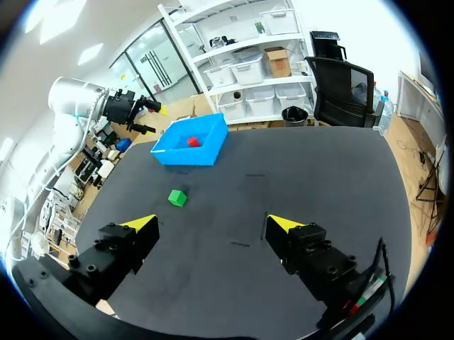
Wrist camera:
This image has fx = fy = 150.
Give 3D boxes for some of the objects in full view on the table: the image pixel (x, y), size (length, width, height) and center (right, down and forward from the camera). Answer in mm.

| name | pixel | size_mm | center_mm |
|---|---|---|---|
| green cube | [177, 197] | [37, 32, 28] | [-120, 73, 358] |

